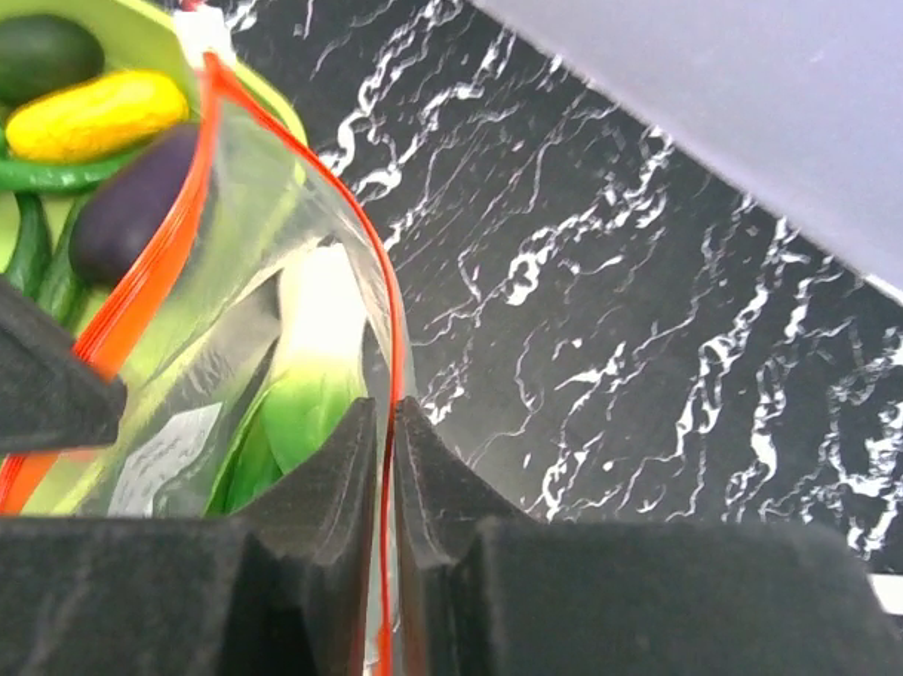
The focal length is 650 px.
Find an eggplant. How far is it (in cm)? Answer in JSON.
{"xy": [132, 202], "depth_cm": 39.5}
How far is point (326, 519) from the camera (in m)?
0.079
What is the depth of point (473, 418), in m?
0.455
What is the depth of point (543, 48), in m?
0.537
